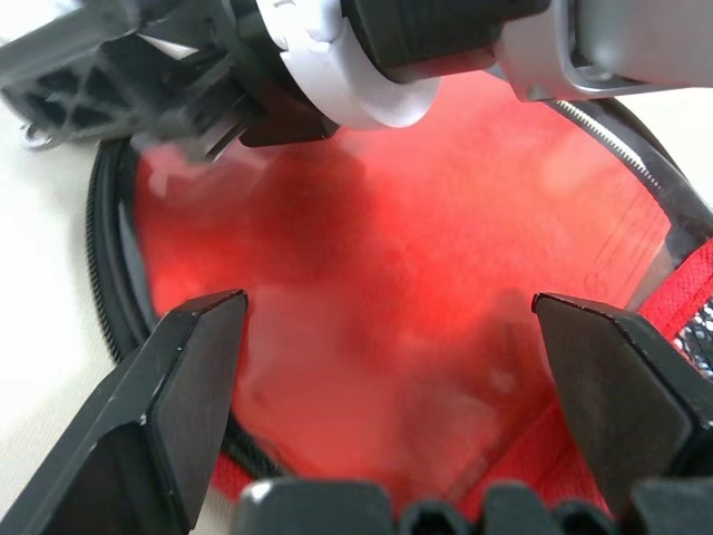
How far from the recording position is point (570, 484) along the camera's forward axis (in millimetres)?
89

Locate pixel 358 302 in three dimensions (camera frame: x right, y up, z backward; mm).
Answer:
(1, -9, -115)

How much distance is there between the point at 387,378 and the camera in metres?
0.105

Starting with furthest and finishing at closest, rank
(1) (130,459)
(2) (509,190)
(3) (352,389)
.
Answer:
(2) (509,190) > (3) (352,389) > (1) (130,459)

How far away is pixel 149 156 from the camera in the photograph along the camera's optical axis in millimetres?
122

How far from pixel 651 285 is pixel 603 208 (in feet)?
0.095

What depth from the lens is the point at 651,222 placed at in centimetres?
13.9

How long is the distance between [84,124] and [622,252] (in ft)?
0.501

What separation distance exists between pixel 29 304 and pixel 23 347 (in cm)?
1.1

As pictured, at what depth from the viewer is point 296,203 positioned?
129 millimetres

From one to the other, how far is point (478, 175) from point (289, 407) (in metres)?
0.093

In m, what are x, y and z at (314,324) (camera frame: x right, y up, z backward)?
(-0.010, -0.014, -0.109)

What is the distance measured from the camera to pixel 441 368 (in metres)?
0.107

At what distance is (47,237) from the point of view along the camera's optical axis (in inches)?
4.69

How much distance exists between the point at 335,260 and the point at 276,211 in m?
0.023

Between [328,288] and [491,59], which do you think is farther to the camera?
[328,288]

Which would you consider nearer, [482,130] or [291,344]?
[291,344]

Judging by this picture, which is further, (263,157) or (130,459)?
(263,157)

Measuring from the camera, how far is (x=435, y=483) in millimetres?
93

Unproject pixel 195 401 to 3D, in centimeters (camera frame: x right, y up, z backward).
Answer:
(-2.6, -2.1, -7.0)

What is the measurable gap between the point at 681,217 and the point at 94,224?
0.569ft

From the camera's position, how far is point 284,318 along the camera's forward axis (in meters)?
0.108

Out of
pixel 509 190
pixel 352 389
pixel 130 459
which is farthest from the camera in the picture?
pixel 509 190
